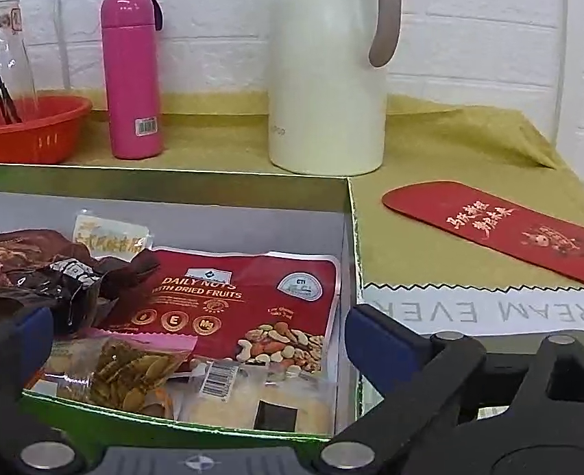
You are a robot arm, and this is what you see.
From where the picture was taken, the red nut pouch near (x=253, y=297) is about 293 millimeters away.
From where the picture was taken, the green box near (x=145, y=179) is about 325 millimeters away.
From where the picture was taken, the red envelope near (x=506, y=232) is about 405 millimeters away.
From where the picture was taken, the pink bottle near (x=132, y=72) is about 531 millimeters away.
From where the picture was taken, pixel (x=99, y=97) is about 617 millimeters away.
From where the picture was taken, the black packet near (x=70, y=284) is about 243 millimeters away.
